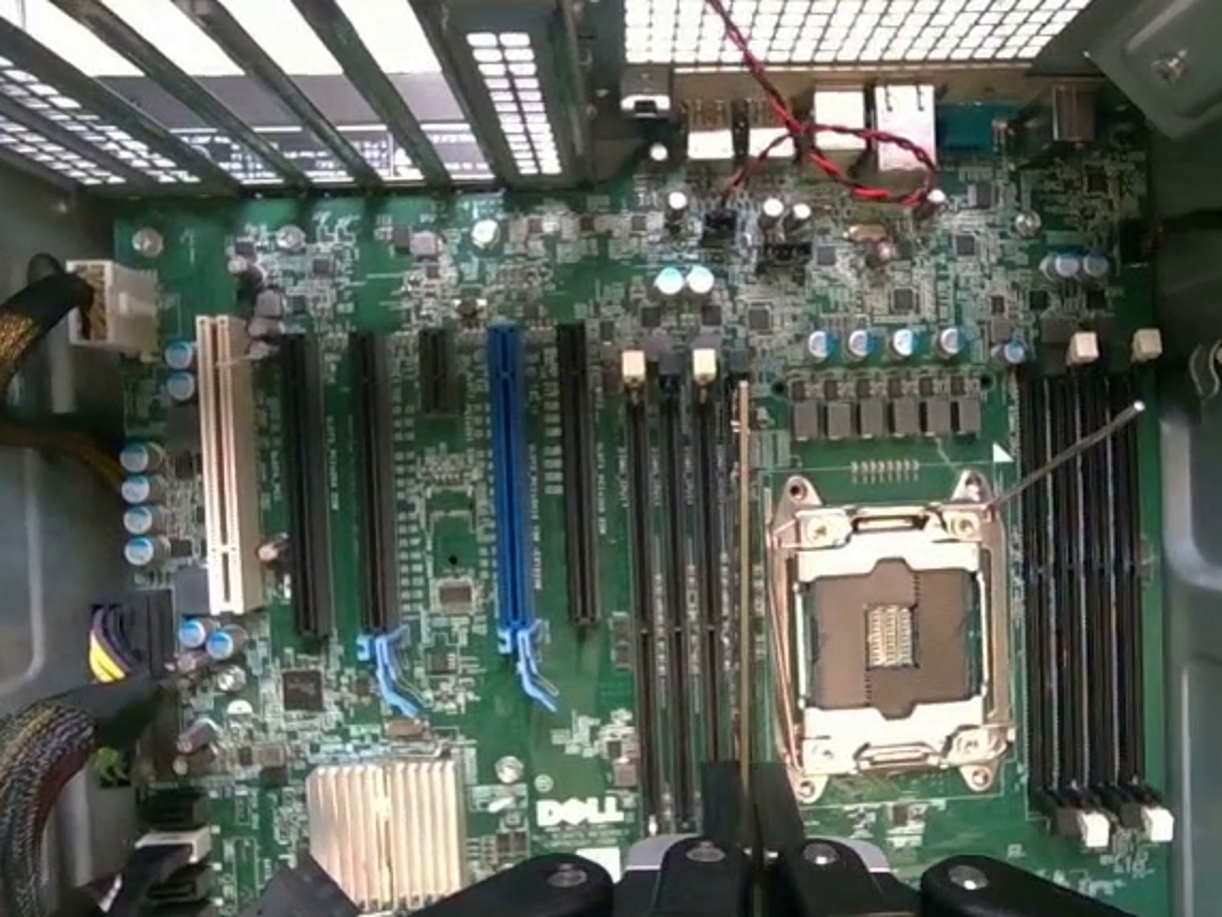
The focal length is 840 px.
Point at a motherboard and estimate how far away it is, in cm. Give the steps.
Location: (543, 505)
Opposite edges: (135, 570), (1159, 517)
Span in pixels = √((1159 − 135)² + (570 − 517)²) = 1025 px
Actual span ≈ 32.2 cm
Distance = focal length × actual span / span in pixels = 840 × 32.2 / 1025 = 26.4 cm
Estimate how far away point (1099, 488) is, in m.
0.267
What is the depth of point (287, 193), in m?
0.254
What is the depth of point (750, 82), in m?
0.233
